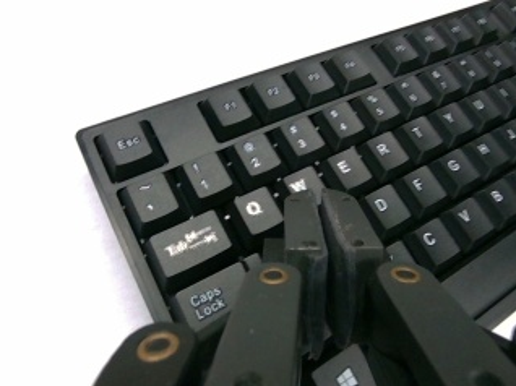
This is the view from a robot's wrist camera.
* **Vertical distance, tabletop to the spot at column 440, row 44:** 0.9 inches
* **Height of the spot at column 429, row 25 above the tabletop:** 0.8 inches
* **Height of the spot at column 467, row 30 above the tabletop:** 0.9 inches
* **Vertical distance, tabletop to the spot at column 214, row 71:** 0.0 inches
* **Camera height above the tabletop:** 5.1 inches
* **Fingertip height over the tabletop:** 1.1 inches
